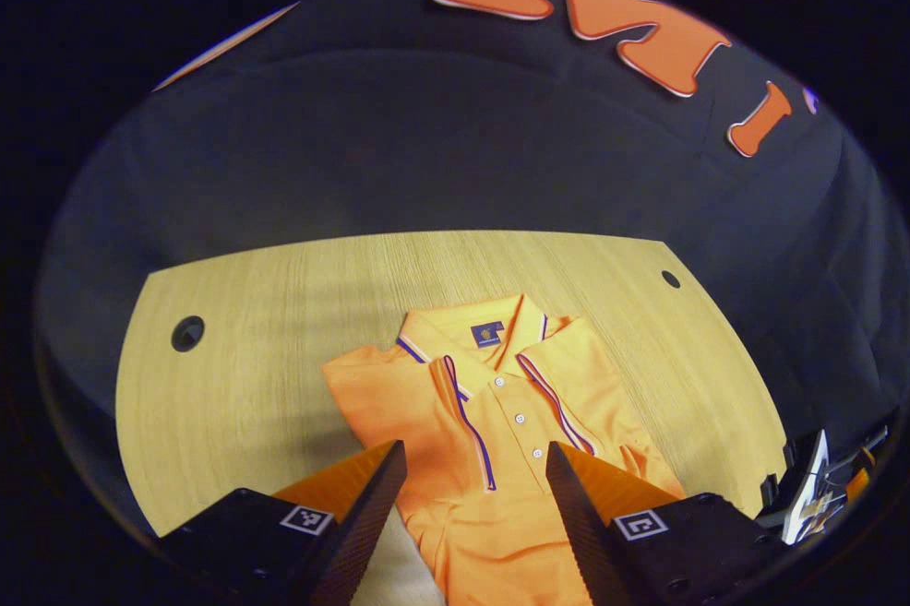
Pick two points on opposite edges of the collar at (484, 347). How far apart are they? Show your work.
Physical size ~ 14.2 cm
Edges: (415, 357), (543, 339)
Size in the image = sqrt((543 - 415)**2 + (357 - 339)**2) = 129 px
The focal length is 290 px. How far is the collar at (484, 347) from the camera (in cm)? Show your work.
Depth = focal length * physical size / size in the image = 290 * 14.2 / 129 = 31.9 cm
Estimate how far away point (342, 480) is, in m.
0.099
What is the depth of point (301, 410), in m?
0.226
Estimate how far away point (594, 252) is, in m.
0.468
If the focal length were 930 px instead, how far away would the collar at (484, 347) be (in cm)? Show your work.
Depth = focal length * physical size / size in the image = 930 * 14.2 / 129 = 102.4 cm
